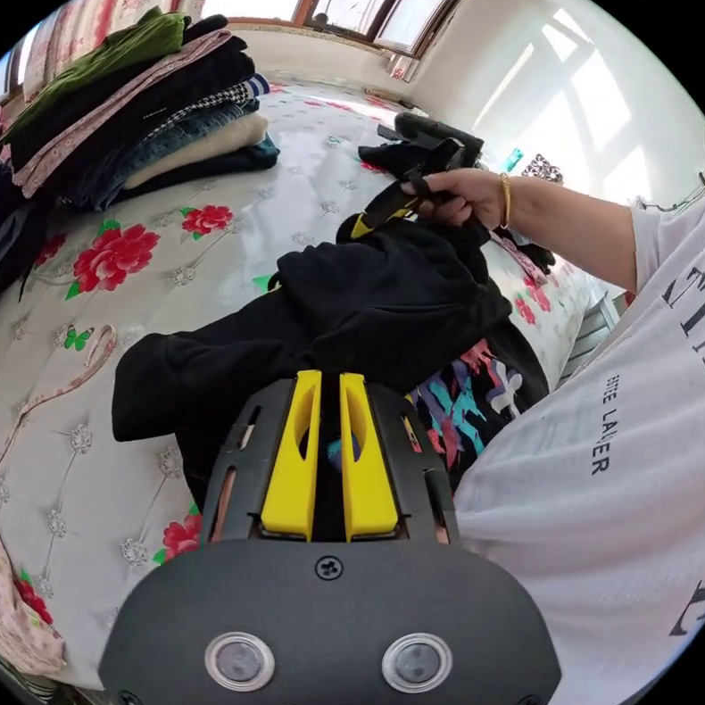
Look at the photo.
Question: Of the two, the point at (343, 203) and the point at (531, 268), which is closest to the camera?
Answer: The point at (343, 203)

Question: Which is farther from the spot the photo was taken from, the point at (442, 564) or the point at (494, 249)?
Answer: The point at (494, 249)

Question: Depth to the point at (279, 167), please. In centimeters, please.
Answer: 50.8 centimetres

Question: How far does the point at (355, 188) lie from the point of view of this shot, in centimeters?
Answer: 55.7 centimetres

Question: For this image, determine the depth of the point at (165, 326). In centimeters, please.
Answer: 27.6 centimetres

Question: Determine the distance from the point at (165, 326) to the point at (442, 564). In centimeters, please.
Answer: 36.7 centimetres

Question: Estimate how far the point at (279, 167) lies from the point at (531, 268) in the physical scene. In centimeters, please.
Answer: 85.5 centimetres

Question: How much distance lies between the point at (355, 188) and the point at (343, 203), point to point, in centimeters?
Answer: 9.4 centimetres

